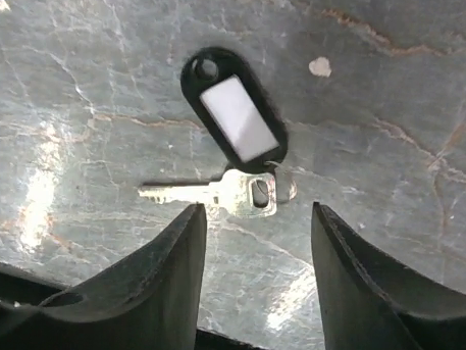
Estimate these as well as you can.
Does shifting the gripper leftward increase its distance from the silver key at pixel (209,192)?
1. No
2. Yes
1
For the black tag at pixel (234,115) to reach the silver key at pixel (209,192), which vertical direction in the image does it need to move?
1. up
2. down
2
